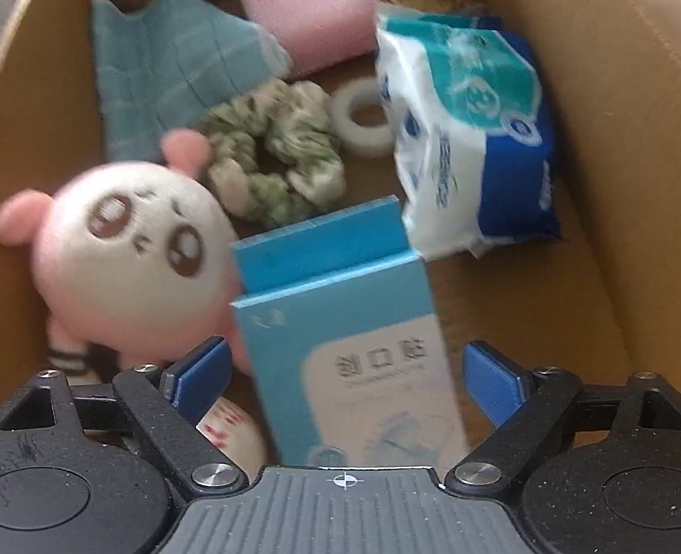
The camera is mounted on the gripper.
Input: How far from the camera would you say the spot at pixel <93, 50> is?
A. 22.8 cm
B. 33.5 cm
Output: A
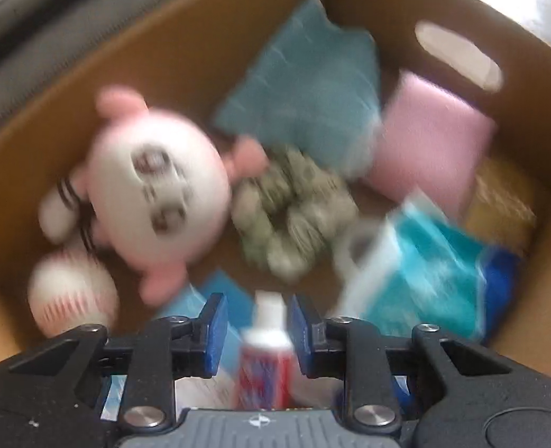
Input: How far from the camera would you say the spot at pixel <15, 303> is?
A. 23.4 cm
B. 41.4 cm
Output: A
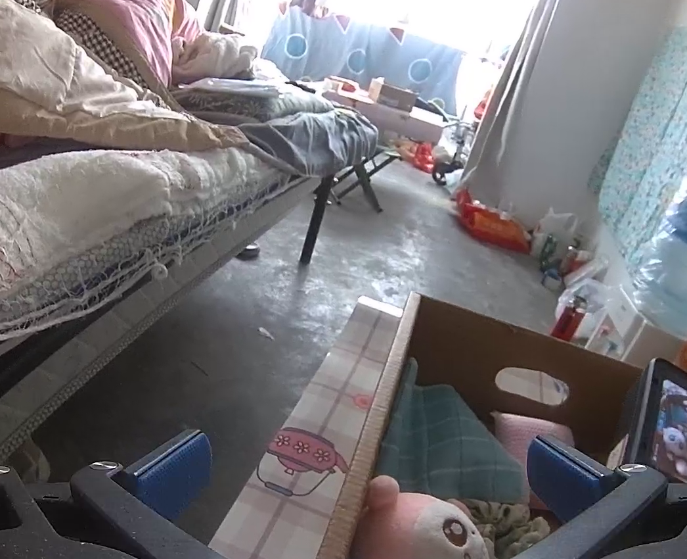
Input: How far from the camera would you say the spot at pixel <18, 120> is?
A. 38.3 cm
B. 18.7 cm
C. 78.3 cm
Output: A
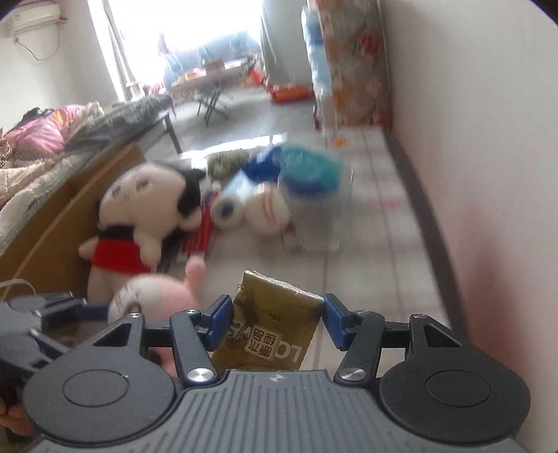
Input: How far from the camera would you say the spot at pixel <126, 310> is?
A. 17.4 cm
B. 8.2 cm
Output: A
